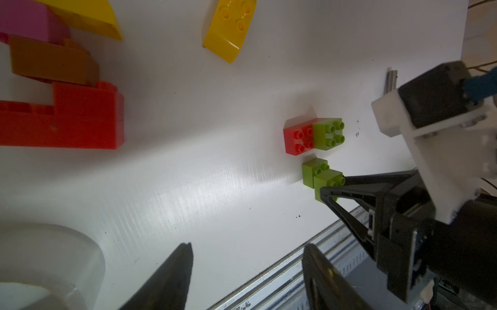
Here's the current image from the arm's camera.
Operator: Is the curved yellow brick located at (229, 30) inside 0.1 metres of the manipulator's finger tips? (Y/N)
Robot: N
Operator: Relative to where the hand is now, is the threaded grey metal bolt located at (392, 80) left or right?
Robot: right
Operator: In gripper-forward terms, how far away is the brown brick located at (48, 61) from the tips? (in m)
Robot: approximately 0.052 metres
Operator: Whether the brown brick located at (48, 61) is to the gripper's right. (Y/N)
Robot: N
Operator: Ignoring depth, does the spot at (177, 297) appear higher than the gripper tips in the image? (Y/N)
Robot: N
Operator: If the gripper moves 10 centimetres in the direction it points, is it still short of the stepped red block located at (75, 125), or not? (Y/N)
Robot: N
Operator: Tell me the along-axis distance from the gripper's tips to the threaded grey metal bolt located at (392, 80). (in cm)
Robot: approximately 25.6 centimetres
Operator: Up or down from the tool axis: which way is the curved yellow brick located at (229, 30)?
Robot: up
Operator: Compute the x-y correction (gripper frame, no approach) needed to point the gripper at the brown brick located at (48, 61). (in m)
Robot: 0.118 metres to the left, 0.088 metres up
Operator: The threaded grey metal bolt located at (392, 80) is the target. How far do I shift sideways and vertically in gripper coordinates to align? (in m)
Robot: 0.247 metres to the right, 0.060 metres up
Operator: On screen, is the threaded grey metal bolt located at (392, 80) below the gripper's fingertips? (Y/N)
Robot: N
